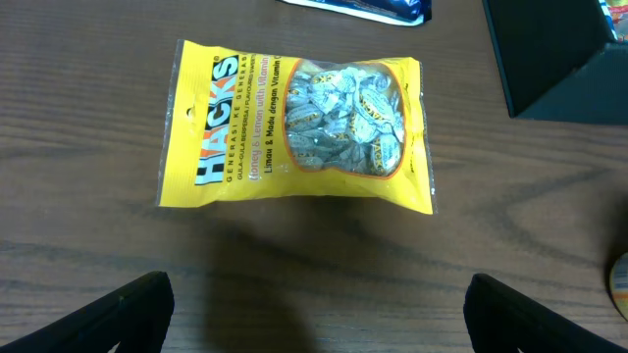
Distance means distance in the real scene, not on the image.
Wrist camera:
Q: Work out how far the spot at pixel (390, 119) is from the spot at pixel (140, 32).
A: 199 mm
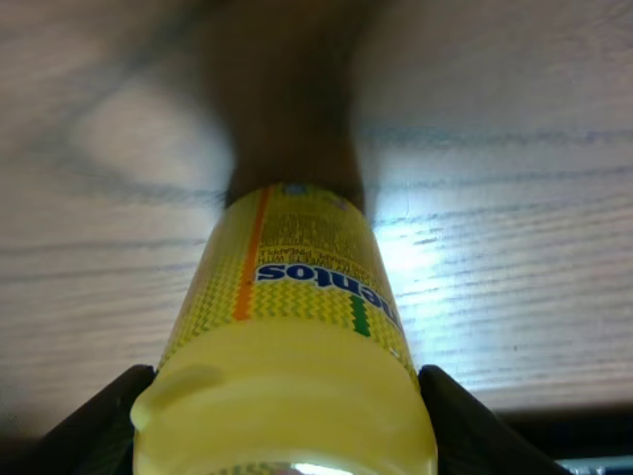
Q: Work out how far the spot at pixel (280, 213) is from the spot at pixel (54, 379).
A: 171 mm
